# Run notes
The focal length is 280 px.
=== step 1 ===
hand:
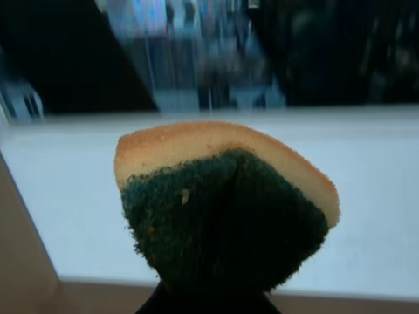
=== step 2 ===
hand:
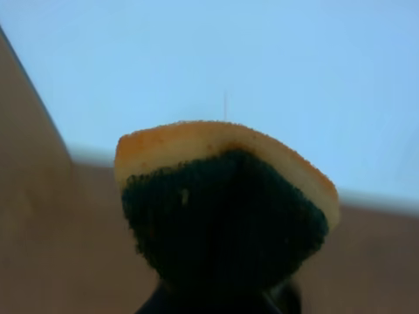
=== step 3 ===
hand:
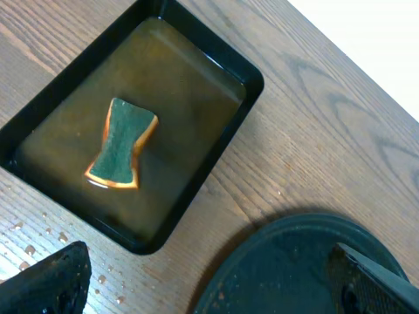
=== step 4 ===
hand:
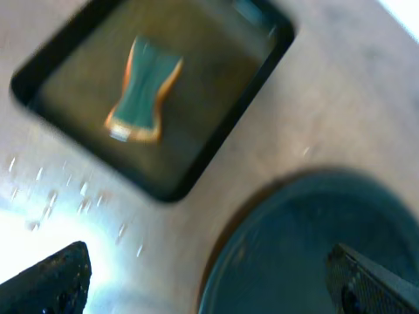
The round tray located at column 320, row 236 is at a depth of 357 mm.
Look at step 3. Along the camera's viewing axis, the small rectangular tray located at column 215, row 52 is 377 mm out.
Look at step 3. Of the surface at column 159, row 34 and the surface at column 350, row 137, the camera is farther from the surface at column 350, row 137.
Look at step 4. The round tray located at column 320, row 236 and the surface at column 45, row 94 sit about 353 mm from each other.
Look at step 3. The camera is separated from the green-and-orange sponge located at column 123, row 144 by 301 mm.
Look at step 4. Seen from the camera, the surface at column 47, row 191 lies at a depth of 274 mm.
